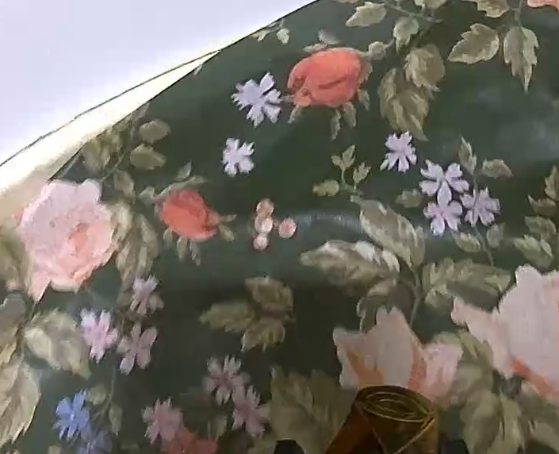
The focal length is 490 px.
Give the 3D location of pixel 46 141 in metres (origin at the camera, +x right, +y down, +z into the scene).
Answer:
(-0.084, -0.034, 0.160)

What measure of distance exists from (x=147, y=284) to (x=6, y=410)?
2.62 inches

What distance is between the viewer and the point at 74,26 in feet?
0.48

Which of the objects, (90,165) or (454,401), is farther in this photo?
(90,165)

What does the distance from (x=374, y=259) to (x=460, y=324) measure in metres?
0.04

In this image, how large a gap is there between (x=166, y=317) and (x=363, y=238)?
0.07 meters

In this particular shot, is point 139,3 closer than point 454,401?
No

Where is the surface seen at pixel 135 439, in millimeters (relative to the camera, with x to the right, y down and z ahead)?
(-45, 59, 129)

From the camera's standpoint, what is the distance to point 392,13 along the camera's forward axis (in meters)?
0.14

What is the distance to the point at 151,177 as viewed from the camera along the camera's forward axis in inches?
6.40

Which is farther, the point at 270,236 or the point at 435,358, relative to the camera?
the point at 270,236

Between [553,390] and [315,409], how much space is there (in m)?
0.07

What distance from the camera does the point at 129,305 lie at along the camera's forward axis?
157 millimetres

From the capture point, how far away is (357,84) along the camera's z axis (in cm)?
14.2

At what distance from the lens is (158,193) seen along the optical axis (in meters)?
0.16

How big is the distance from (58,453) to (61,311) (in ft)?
0.16

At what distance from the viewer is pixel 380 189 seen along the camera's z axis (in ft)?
0.52

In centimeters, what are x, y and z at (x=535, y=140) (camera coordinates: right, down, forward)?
(8.0, -3.1, 14.1)

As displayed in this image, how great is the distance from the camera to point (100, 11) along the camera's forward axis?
148 millimetres

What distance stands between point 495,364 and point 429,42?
100 mm

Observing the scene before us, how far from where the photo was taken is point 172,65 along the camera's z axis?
173mm
